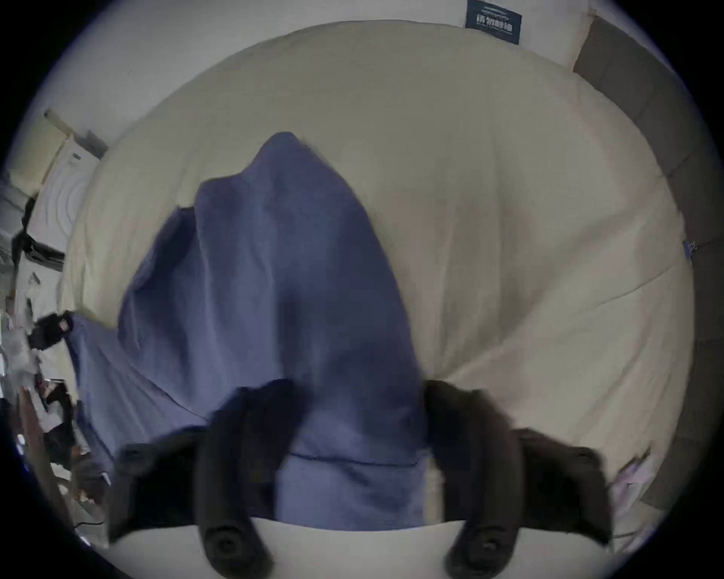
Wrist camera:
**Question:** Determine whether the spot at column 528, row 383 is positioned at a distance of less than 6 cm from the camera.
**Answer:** No.

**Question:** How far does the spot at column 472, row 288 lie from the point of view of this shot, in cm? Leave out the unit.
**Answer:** 9.7

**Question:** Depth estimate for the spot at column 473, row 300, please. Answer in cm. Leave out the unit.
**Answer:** 9.6

